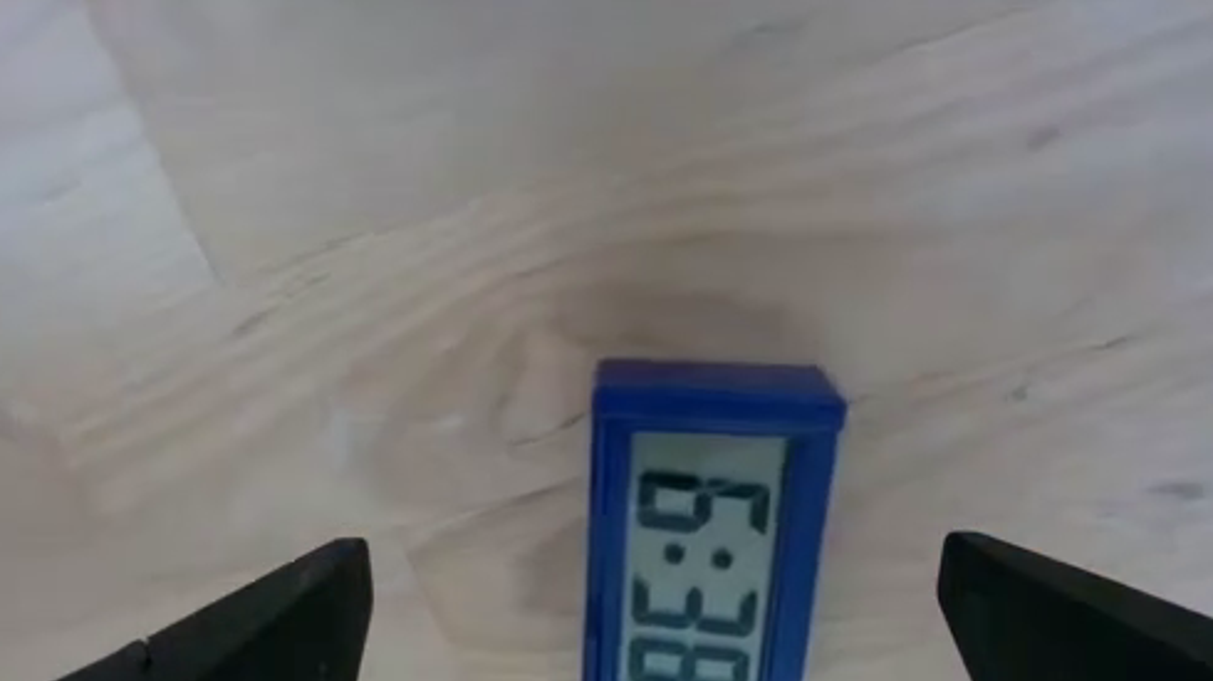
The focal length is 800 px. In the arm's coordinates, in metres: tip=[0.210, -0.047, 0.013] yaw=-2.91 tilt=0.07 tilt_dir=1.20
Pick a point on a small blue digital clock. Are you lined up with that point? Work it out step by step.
Small blue digital clock: pixel (709, 565)
Going straight down, the gripper lands at: (647, 498)
Offset right in the image: about 0.011 m
Offset up in the image: about -0.012 m
Image right, in the arm's axes = (cos(yaw), sin(yaw)) = (cos(-2.91), sin(-2.91)) = (-0.973, -0.230)
Image up, in the arm's axes = (-sin(yaw), cos(yaw)) = (0.230, -0.973)
Move = offset right * image right + offset up * image up = 0.011 * (-0.973, -0.230) + (-0.012) * (0.230, -0.973) = (-0.013, 0.009) m
Goal = tip + move = (0.210, -0.047) + (-0.013, 0.009) = (0.197, -0.038) m
Distance to move = sqrt((-0.013)^2 + 0.009^2) = 0.016 m
Lined up (within 0.02 m)? 0.016 < 0.02, so yes
